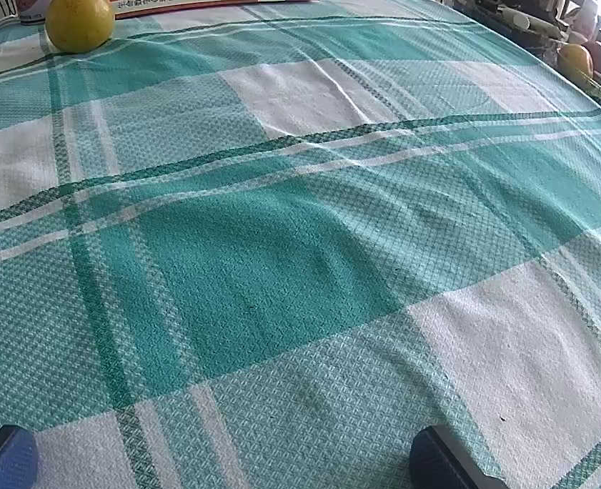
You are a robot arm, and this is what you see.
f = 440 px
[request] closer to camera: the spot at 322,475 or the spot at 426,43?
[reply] spot at 322,475
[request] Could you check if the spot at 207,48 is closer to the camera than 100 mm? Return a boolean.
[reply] False
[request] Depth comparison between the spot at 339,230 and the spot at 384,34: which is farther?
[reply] spot at 384,34
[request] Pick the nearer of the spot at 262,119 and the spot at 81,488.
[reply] spot at 81,488
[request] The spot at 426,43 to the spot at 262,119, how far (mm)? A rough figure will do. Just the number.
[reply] 211
